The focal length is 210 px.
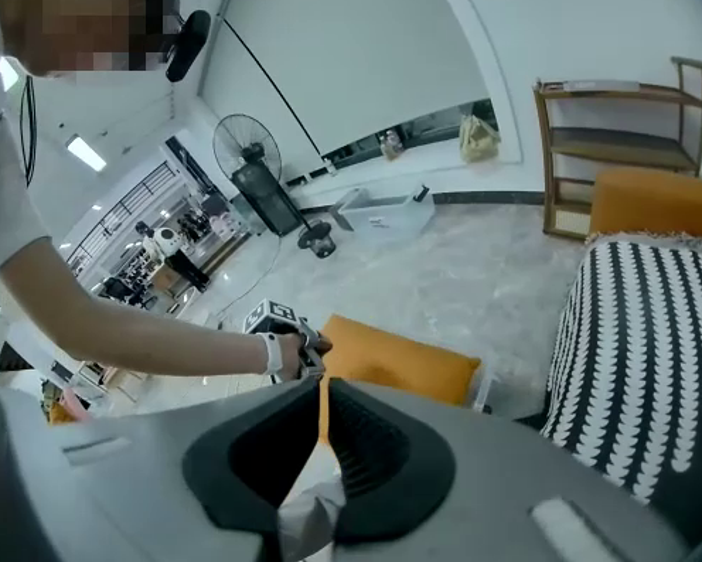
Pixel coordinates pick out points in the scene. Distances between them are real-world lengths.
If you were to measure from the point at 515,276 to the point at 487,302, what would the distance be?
189 mm

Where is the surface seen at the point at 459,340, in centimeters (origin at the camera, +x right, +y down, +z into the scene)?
(44.4, 24.1, 83.8)

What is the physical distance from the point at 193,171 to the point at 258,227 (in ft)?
9.715

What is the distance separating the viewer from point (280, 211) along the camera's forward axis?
2.726 meters

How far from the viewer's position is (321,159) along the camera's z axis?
7.206 ft

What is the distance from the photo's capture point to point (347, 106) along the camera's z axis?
1.485m

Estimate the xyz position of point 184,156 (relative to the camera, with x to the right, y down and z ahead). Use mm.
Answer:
(-4049, -3141, 3907)

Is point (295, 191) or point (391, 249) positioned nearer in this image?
point (391, 249)

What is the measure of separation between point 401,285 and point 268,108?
245.0 cm

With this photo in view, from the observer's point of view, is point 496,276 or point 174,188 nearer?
point 496,276

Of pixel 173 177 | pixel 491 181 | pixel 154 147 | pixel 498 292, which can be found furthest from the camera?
pixel 173 177

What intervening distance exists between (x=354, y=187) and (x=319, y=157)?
0.662m

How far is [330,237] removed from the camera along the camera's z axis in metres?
1.923

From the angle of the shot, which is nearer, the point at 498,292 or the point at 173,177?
the point at 498,292

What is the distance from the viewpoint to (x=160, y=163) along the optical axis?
154.96 inches

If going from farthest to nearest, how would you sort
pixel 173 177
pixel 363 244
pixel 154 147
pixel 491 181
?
pixel 173 177
pixel 154 147
pixel 363 244
pixel 491 181

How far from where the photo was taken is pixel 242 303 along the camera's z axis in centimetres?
200.6

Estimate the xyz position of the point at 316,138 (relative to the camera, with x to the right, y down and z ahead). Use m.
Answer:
(-0.324, -1.494, 1.965)

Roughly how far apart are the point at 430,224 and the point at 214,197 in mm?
4660

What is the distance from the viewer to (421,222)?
4.708 ft

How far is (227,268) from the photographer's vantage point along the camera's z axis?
3217mm

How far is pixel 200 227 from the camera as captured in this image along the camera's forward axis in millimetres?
4964

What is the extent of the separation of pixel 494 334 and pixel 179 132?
5712 millimetres
